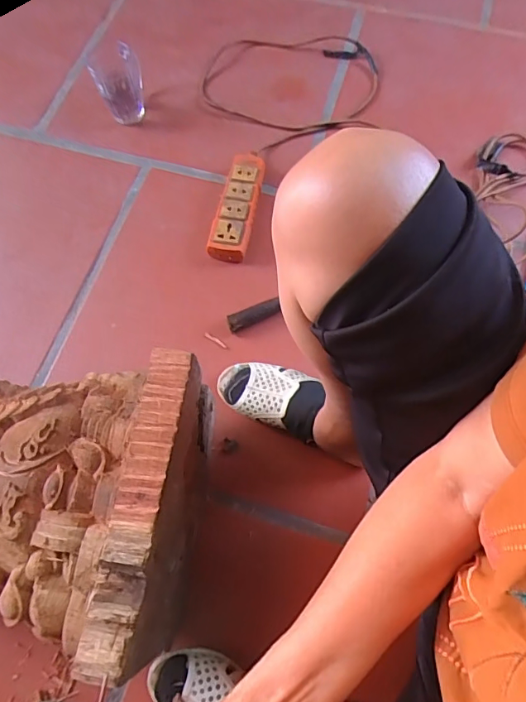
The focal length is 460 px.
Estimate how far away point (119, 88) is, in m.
0.814
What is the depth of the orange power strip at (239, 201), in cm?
78.7
